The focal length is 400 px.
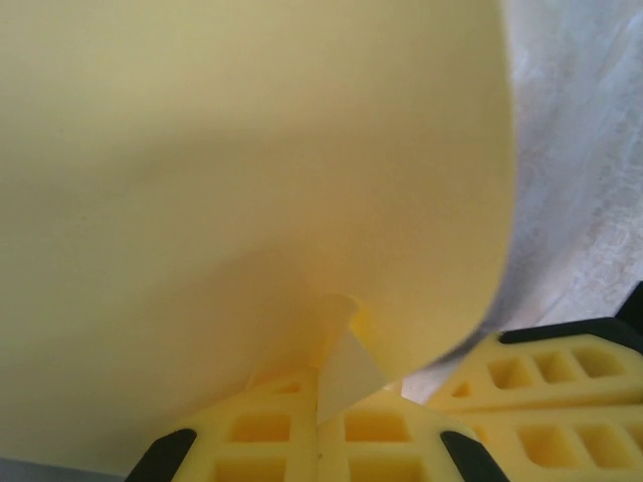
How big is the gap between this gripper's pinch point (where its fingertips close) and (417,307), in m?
0.043

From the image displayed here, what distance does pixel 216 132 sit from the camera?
0.061 meters

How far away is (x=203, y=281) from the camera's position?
69 mm

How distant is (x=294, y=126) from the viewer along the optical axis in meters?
0.070

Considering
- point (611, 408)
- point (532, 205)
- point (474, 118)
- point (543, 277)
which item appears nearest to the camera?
point (611, 408)

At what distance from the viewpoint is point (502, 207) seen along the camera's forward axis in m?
0.136

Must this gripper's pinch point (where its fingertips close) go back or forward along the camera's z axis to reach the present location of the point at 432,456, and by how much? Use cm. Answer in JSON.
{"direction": "back", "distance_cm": 3.7}

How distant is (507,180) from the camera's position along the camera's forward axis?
0.131 meters

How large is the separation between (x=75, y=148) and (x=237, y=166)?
0.023 m

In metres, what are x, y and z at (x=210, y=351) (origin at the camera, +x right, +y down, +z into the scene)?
(-0.020, 0.021, 0.076)

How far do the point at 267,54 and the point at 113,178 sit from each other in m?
0.030

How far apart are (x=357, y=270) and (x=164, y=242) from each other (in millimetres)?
48

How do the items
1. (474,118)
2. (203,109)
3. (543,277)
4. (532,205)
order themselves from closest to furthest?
(203,109) → (474,118) → (532,205) → (543,277)

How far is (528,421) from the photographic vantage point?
85 mm

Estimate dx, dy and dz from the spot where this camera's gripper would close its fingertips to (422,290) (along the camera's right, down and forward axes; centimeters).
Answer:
(3.2, -2.0, 2.5)

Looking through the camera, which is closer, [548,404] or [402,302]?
[548,404]

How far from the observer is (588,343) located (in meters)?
0.097

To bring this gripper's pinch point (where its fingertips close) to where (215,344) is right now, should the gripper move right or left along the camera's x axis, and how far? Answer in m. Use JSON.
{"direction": "left", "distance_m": 0.020}

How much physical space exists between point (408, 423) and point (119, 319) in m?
0.051

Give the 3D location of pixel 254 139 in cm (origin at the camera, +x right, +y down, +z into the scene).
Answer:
(-1.0, -1.8, 6.6)

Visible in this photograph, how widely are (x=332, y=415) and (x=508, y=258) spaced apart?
0.385 feet

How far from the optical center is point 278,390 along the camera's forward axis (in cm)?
7.9

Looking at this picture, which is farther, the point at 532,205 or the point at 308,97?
the point at 532,205

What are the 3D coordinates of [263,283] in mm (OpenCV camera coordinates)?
(-10, 8, 78)

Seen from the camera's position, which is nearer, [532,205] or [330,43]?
[330,43]

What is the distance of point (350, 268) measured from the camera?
9.3 cm

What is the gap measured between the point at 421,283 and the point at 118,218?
0.086m
